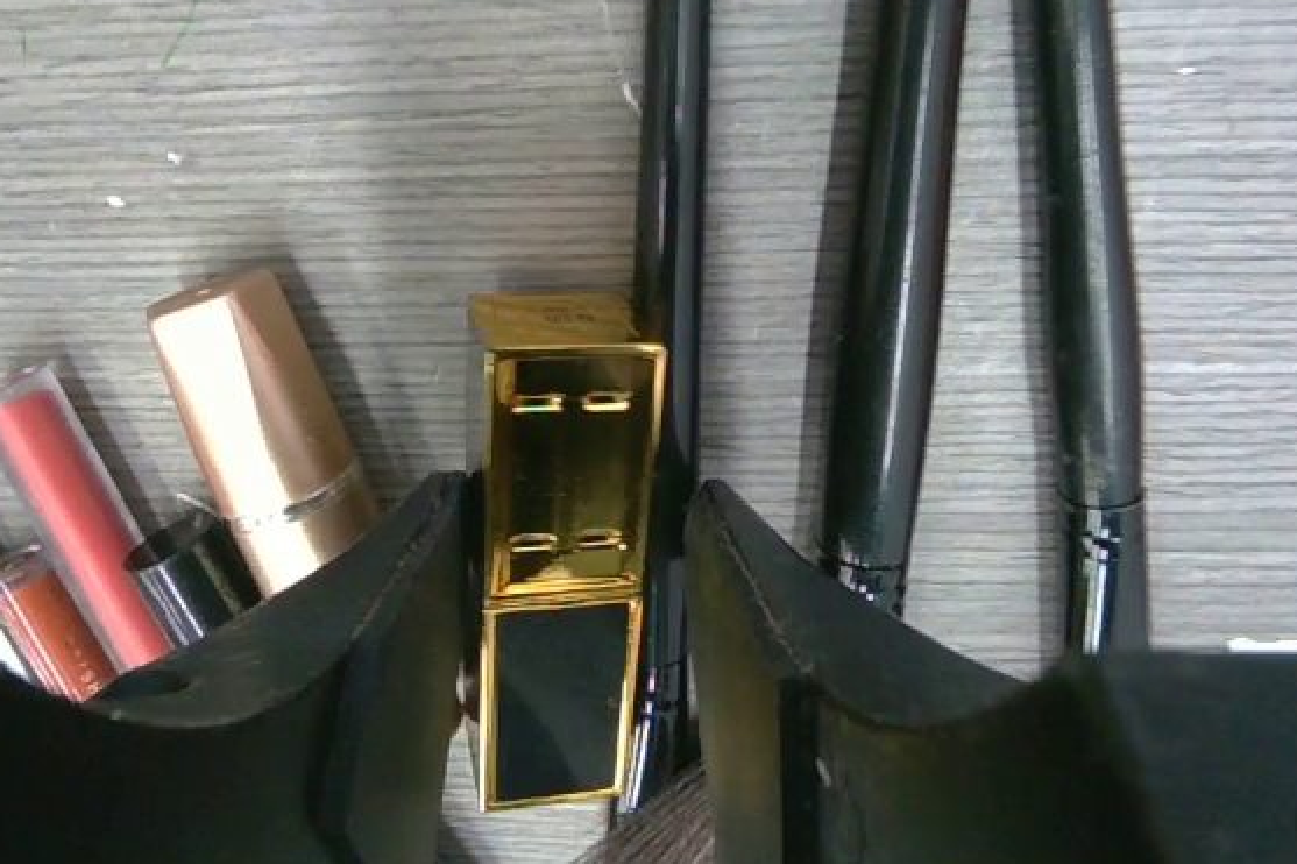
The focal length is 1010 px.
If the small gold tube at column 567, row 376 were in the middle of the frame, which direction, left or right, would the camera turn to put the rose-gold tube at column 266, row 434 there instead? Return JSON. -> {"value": "left"}
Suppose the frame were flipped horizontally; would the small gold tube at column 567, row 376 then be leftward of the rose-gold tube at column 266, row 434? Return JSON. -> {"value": "yes"}
